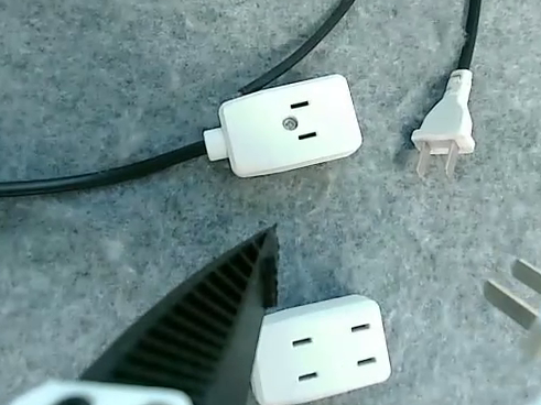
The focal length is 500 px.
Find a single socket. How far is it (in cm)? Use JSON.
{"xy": [291, 126], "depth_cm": 18.2}
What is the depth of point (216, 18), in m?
0.217
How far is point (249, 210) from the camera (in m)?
0.196
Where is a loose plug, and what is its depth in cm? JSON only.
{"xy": [445, 126], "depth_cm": 19.3}
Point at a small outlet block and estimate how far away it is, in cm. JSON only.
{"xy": [318, 352], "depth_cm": 16.6}
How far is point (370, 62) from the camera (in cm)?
20.8
